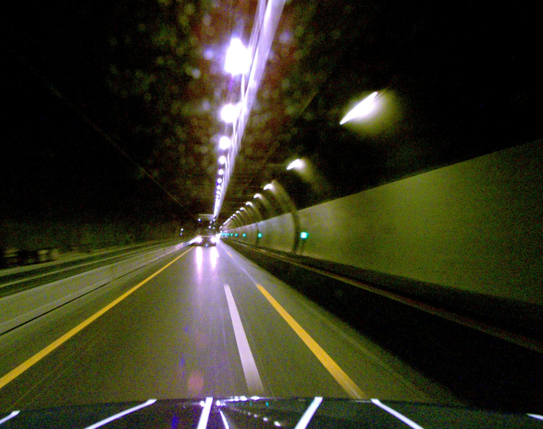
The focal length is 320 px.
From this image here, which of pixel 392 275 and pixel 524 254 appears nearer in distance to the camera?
pixel 524 254

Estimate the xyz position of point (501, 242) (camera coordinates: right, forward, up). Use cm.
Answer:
(463, 777, -62)

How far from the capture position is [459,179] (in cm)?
865

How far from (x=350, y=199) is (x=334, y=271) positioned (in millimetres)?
3169

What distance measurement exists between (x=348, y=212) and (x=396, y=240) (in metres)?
3.65

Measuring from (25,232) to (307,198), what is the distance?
646 inches

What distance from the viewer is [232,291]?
30.0ft

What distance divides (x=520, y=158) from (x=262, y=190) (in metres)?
21.1

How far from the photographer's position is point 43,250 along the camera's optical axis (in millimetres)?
16385

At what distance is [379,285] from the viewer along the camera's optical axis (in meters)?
9.85

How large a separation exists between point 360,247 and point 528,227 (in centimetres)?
709

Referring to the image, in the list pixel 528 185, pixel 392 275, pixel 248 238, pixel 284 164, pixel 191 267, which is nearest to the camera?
pixel 528 185

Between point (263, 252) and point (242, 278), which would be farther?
point (263, 252)

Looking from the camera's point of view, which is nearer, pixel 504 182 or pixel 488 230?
pixel 504 182

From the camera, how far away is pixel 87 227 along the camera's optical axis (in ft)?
82.5

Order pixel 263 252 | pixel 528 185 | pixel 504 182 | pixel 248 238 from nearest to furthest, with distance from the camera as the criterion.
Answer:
1. pixel 528 185
2. pixel 504 182
3. pixel 263 252
4. pixel 248 238

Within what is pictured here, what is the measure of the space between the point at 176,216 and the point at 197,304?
229ft

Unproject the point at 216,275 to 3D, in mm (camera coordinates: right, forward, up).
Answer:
(-2265, 12407, -2379)

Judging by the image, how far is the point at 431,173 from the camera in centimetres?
946

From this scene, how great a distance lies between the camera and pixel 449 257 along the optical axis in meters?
9.19

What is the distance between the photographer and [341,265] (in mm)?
15392

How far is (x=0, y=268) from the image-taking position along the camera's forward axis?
12287 millimetres

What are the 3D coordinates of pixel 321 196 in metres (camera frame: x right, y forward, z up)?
(2.34, 17.56, 0.89)
